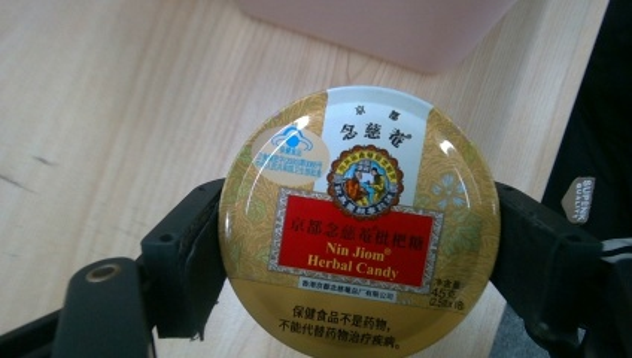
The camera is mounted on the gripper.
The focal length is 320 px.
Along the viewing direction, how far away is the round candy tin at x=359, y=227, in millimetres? 69 mm
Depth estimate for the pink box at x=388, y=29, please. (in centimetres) 16.3 cm
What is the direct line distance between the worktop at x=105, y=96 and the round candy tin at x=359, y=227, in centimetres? 20.7 cm
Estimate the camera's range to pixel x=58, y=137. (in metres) 0.205 m
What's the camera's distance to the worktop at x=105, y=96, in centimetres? 20.5 cm
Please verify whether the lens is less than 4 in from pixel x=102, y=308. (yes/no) Yes
